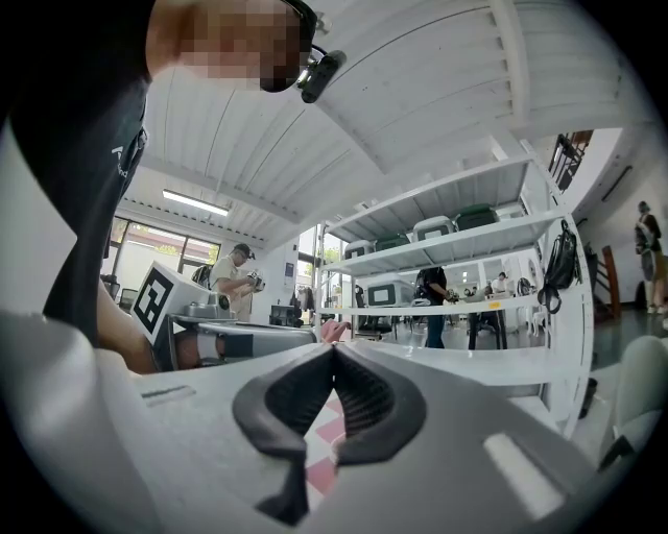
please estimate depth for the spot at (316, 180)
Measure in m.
2.46 meters
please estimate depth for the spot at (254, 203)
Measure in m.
2.76 meters
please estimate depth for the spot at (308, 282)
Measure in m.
5.92 meters
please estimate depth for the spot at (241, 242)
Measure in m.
4.30 meters
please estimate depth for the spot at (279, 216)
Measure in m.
3.14 meters
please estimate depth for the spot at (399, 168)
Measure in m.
1.93 meters
